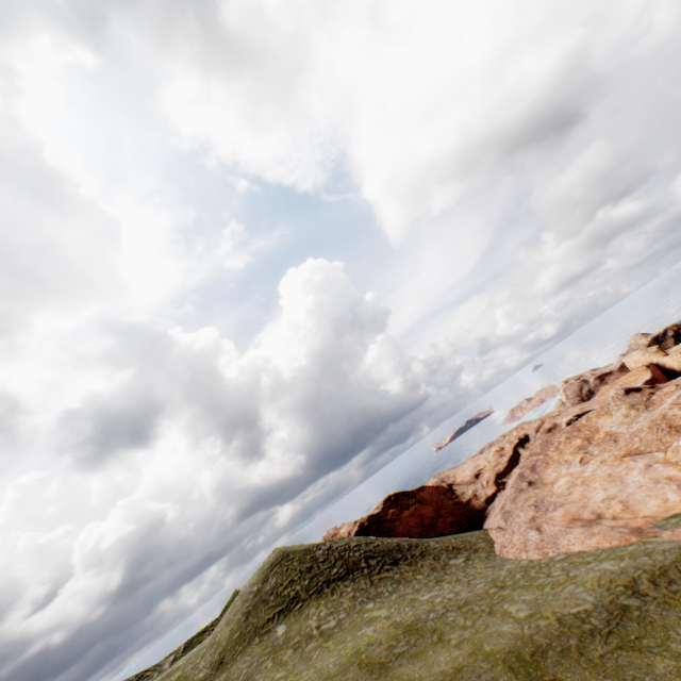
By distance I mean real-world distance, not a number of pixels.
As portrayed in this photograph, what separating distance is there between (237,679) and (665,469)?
33.1m

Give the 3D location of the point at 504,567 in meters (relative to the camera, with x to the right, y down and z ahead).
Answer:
(11.76, 16.25, 24.36)

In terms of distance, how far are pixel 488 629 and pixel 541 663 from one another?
395cm

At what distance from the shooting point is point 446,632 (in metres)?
16.7

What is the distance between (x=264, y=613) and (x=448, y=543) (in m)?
18.4

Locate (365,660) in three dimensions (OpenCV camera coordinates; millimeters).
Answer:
(1228, 15700, 16719)

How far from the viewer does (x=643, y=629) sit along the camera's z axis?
1206cm

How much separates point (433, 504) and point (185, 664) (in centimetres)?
3376

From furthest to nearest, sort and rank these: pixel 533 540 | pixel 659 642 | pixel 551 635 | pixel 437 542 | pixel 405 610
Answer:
1. pixel 437 542
2. pixel 533 540
3. pixel 405 610
4. pixel 551 635
5. pixel 659 642

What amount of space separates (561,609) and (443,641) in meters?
5.45

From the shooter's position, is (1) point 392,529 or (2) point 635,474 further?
(1) point 392,529

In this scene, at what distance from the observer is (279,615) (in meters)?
27.8

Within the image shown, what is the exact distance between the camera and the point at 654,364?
63.1 metres

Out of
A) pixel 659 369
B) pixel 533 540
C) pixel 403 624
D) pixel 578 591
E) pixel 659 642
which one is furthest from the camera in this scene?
pixel 659 369

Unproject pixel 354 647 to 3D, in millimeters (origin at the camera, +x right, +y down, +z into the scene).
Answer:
(796, 17017, 18875)

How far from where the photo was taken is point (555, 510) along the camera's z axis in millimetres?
28000

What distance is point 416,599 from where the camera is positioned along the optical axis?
77.2 feet

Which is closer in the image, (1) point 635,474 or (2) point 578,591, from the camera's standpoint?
(2) point 578,591

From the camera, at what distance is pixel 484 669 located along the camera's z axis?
12.5m

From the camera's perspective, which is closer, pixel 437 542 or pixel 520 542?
pixel 520 542

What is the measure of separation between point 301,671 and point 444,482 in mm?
52084

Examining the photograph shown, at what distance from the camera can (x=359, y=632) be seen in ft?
69.7

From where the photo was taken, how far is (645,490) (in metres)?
24.1
